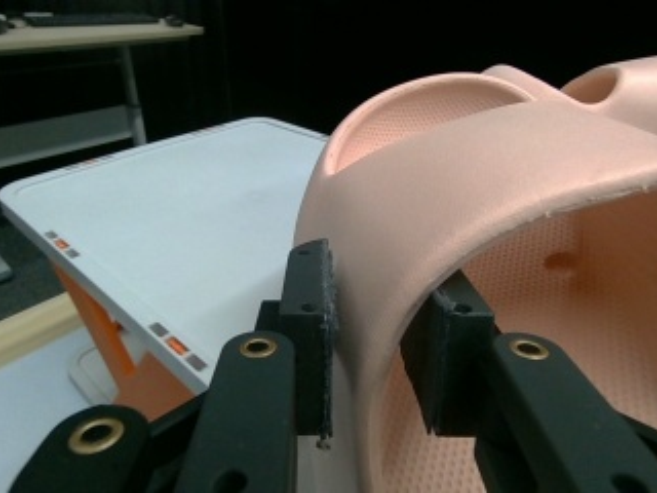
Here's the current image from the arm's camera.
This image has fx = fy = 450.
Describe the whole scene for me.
A black two-jaw gripper reaches in from the bottom, with a jaw on each side of the wall of a smooth pink item that has a textured inside. Behind it is a white-topped table with orange parts below, and another table stands at the upper left against a dark background.

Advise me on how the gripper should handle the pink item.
Close the jaws gently on either side of its wall and lift slowly, so it doesn't get squashed or slip out.

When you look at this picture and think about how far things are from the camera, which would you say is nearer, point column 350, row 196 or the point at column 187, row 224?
point column 350, row 196

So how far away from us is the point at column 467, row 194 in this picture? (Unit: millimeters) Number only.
83

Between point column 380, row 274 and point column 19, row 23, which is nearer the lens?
point column 380, row 274

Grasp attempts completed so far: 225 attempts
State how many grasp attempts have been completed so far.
225 attempts have been completed so far.

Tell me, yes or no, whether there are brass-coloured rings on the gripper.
Yes, there are brass-coloured rings on its black arms.

